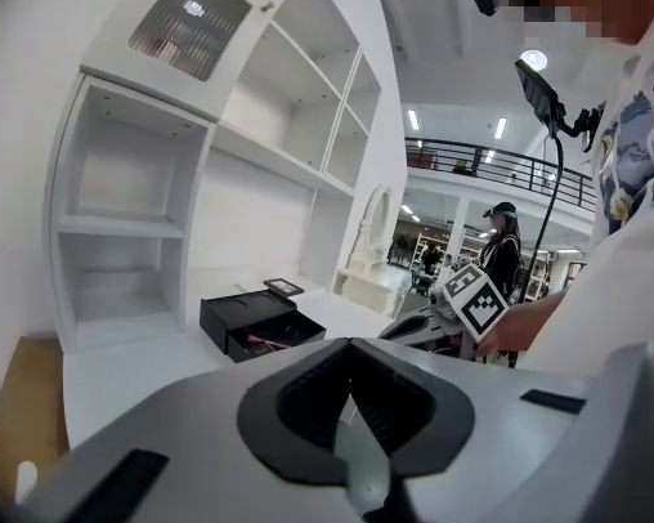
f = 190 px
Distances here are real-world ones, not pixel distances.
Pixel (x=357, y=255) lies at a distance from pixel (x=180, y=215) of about 1.40 m.
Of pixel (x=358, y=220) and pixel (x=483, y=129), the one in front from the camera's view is pixel (x=358, y=220).
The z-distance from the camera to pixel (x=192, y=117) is 0.29 m.
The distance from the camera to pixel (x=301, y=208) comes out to 0.98 m.
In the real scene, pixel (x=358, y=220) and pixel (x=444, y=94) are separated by 4.53 m, point to point.
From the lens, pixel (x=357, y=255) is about 1.65 m away.
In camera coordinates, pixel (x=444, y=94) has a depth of 3.06 m.
